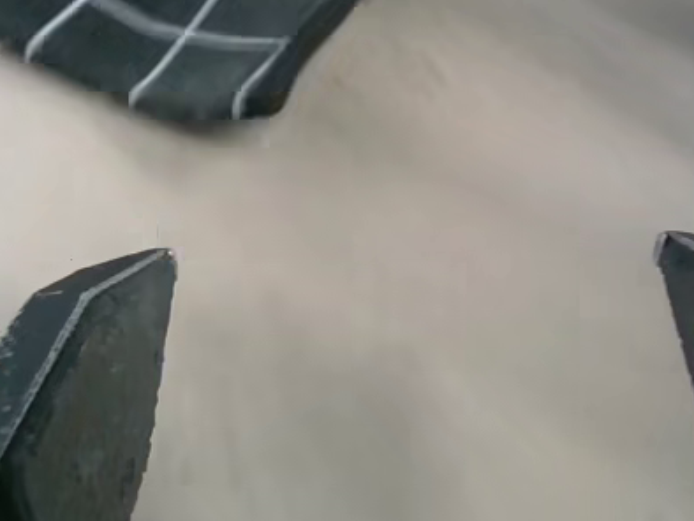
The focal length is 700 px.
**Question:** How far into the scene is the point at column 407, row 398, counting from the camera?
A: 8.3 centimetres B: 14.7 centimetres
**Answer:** B: 14.7 centimetres

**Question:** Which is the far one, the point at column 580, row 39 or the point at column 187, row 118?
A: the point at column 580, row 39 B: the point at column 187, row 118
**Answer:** A: the point at column 580, row 39

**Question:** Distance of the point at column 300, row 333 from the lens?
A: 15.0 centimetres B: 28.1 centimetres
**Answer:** A: 15.0 centimetres

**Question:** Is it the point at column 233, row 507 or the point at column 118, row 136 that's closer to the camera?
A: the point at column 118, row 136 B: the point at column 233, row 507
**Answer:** B: the point at column 233, row 507

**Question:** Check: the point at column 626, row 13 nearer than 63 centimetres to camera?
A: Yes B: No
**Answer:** A: Yes

